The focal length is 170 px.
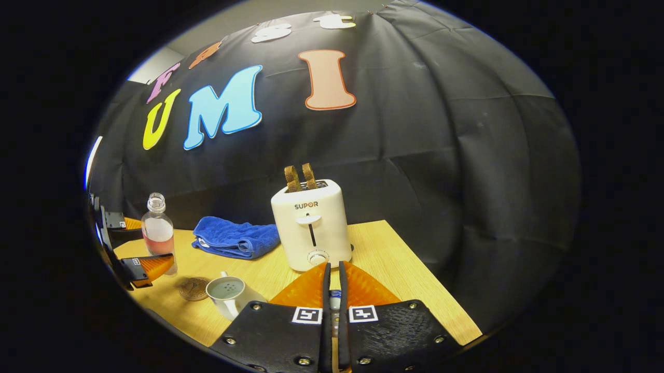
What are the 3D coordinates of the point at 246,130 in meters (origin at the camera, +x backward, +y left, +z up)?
(-0.416, 0.257, 0.203)

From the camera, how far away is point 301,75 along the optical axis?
0.404 meters

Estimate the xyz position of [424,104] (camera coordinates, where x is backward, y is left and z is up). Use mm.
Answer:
(-352, -254, 273)

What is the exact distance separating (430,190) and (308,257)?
0.362 metres

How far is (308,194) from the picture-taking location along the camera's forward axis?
0.248 metres

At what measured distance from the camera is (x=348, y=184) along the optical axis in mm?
483

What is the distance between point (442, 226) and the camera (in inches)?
15.12

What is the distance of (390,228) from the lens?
40.7 cm

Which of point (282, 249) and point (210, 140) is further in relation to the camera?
point (210, 140)

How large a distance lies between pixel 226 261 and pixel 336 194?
31.1 centimetres

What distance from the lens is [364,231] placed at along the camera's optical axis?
0.426 m

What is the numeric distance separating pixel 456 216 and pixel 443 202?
56mm

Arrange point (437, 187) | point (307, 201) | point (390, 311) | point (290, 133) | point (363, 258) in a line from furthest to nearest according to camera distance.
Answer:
1. point (290, 133)
2. point (437, 187)
3. point (363, 258)
4. point (307, 201)
5. point (390, 311)

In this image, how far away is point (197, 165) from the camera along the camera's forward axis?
42.0cm

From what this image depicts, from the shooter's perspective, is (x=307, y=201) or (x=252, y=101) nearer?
(x=307, y=201)

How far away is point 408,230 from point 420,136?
314mm

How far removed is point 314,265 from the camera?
24.7cm

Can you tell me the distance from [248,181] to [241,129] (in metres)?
0.179

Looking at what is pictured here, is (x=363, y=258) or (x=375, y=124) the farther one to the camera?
(x=375, y=124)

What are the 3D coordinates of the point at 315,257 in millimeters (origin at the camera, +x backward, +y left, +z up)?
(-245, 27, -121)

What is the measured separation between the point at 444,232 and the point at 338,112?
0.501m

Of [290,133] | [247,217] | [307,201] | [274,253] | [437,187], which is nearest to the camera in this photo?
[307,201]

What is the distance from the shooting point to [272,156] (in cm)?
44.7
